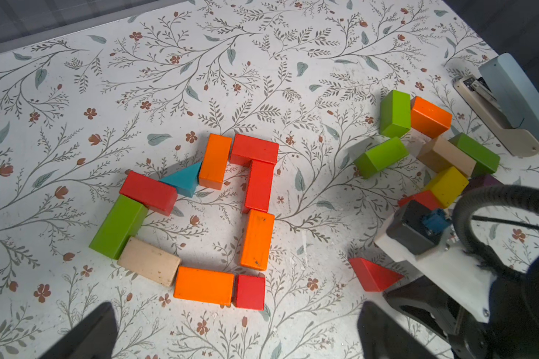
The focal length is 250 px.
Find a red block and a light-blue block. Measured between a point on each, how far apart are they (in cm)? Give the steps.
Red block: at (151, 192), depth ≈ 28.6 cm
Light-blue block: at (183, 180), depth ≈ 29.4 cm
Difference in the image plane ≈ 3.7 cm
Depth difference = 29.4 - 28.6 = 0.8 cm
Total distance = √(difference in the image plane² + depth difference²) = √(3.7² + 0.8²) = 3.8 cm
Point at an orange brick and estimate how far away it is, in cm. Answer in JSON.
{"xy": [259, 229], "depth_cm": 28.2}
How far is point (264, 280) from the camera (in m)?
0.263
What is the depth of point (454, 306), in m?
0.221
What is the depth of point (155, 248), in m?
0.265
